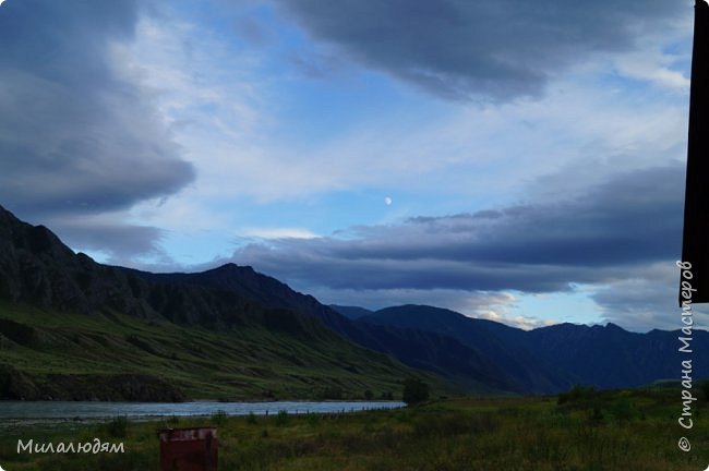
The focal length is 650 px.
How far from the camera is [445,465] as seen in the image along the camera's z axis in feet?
63.5

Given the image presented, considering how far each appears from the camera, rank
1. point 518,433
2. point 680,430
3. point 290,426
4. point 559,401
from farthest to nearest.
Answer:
point 559,401 > point 290,426 > point 680,430 > point 518,433

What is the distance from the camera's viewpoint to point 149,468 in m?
23.1

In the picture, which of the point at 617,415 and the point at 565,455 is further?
the point at 617,415

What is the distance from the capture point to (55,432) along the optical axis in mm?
48562

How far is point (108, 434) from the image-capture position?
128 feet

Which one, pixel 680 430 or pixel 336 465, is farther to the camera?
pixel 680 430

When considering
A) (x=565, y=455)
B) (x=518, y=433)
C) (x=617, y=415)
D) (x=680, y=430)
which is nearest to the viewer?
(x=565, y=455)

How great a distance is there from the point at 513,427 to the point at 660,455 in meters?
7.49

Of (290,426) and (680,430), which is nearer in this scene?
(680,430)

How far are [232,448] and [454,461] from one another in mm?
13893

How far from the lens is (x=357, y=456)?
24.8 meters

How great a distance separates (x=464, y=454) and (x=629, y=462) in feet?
16.1

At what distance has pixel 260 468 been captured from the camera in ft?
70.6

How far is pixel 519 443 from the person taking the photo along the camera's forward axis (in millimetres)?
21938

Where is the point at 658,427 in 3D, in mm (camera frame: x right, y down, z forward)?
(13536, 8578, 29125)

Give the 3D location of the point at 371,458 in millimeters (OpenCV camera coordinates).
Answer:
(606, 7998, 23438)

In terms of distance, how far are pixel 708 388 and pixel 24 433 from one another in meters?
49.4

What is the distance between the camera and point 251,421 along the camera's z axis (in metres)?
49.3

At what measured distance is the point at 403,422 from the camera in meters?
45.7

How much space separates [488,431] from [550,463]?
9.35 m

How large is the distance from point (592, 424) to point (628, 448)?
11231 mm

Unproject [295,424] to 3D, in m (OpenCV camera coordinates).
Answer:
(-4.36, 13.88, 47.94)
